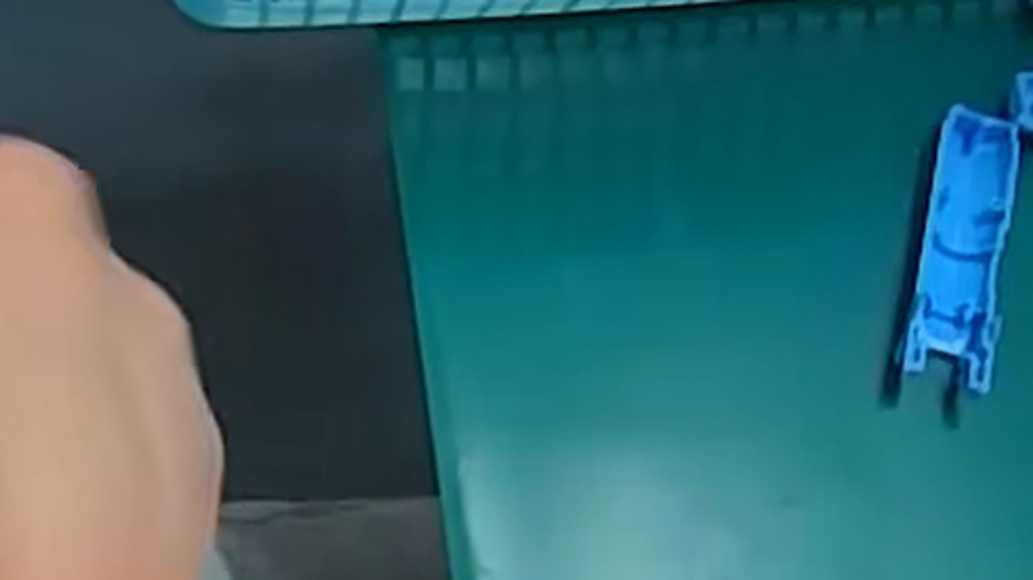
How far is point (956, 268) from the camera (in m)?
0.351
